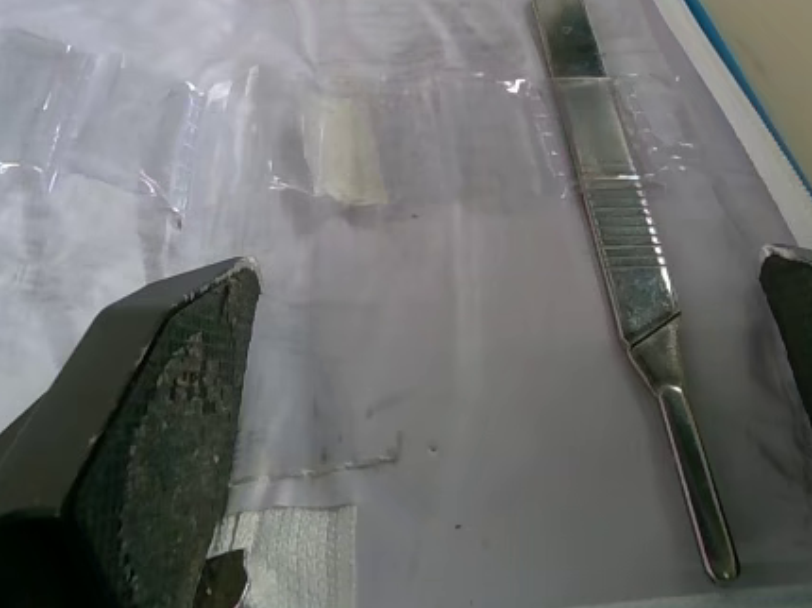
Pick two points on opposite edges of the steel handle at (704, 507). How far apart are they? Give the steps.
True size ~ 2.2 cm
Opposite edges: (669, 386), (726, 580)
Size in the image = sqrt((726 - 669)**2 + (580 - 386)**2) = 202 px
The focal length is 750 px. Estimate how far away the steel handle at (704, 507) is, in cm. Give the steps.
Depth = focal length * true size / size in the image = 750 * 2.2 / 202 = 8.2 cm
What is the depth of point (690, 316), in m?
0.098
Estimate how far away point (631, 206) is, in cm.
11.2
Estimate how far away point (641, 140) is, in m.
0.121
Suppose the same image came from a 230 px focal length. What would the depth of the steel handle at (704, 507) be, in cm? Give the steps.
Depth = focal length * true size / size in the image = 230 * 2.2 / 202 = 2.5 cm
